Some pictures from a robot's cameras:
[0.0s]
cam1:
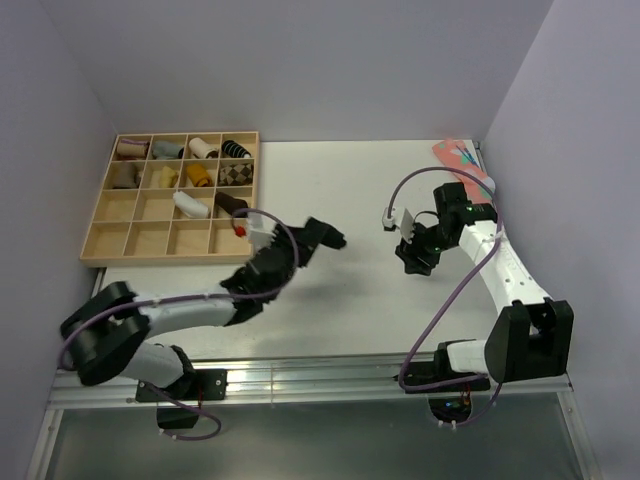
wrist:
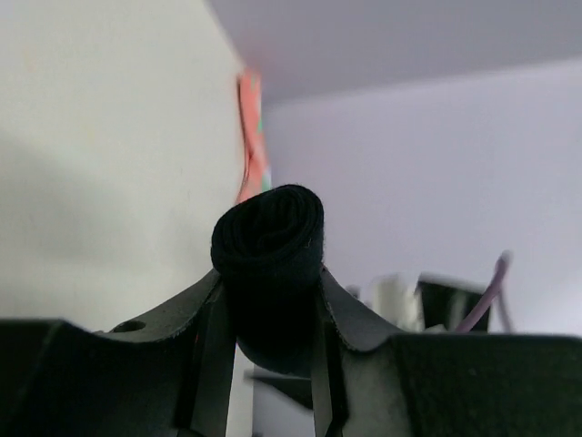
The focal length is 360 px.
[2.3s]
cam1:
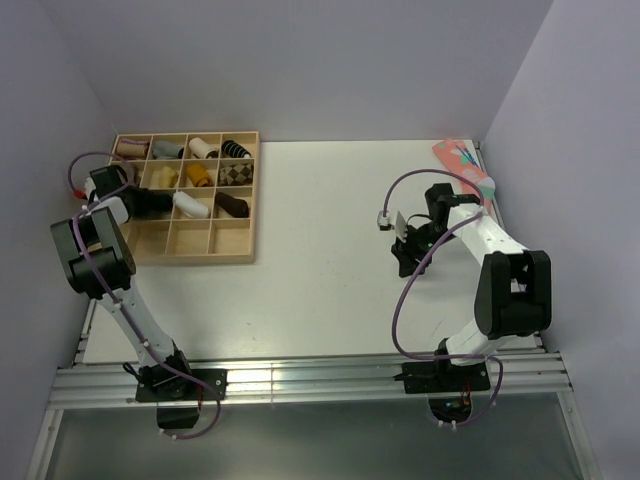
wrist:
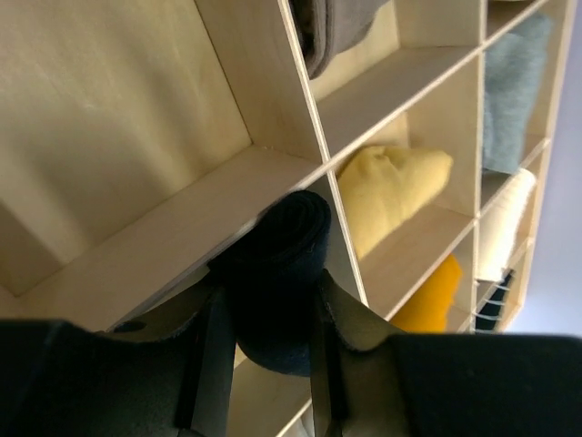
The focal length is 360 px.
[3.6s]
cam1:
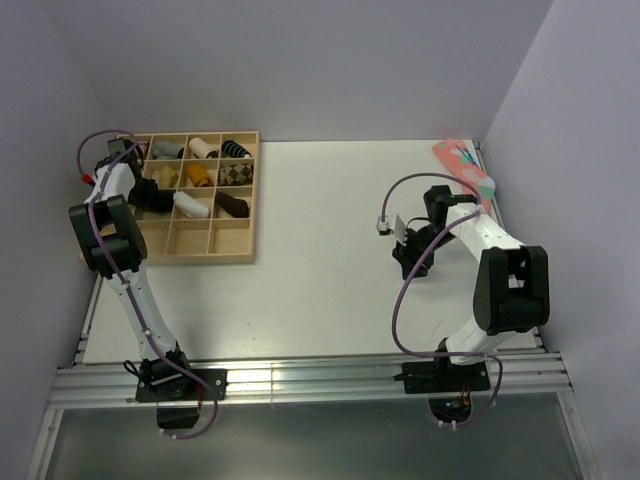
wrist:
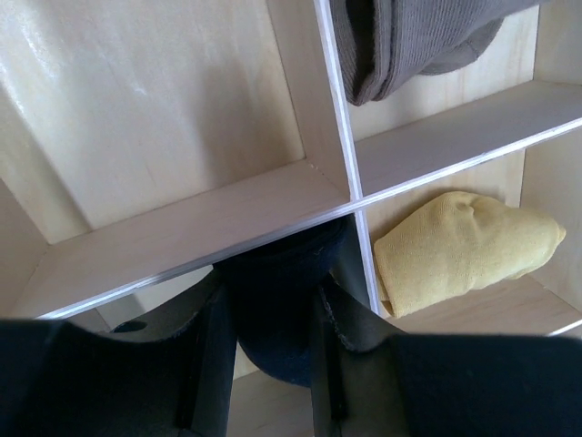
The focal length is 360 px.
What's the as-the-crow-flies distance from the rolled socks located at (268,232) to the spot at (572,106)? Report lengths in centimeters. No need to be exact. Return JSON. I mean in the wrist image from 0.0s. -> {"result_cm": 77}
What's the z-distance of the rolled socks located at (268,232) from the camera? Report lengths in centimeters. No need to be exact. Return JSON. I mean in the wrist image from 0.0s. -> {"result_cm": 12}
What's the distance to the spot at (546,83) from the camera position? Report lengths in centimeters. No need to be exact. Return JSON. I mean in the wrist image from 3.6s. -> {"result_cm": 15}
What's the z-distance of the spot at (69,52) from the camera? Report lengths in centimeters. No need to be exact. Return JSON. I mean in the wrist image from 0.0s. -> {"result_cm": 29}
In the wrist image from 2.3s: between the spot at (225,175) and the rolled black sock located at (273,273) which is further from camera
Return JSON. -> {"result": "spot at (225,175)"}
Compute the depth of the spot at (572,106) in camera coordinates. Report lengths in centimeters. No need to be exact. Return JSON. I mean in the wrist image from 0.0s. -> {"result_cm": 64}
